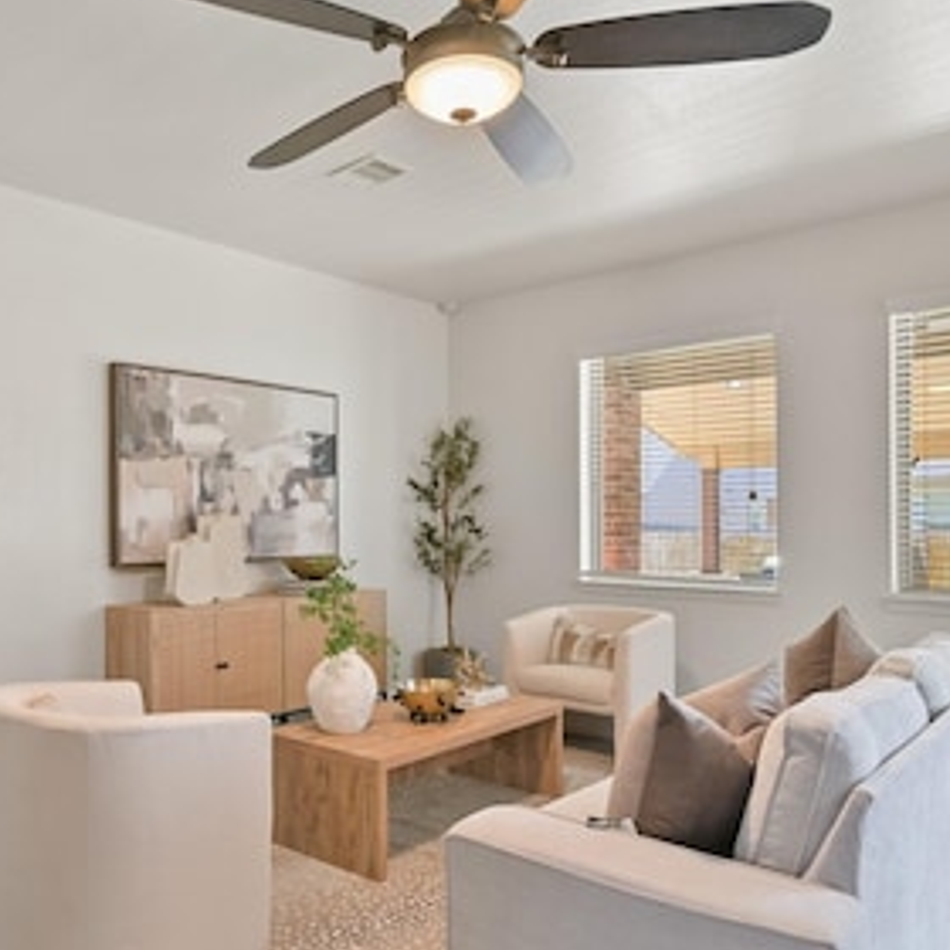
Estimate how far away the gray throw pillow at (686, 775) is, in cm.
190.8
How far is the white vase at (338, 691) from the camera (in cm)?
322.5
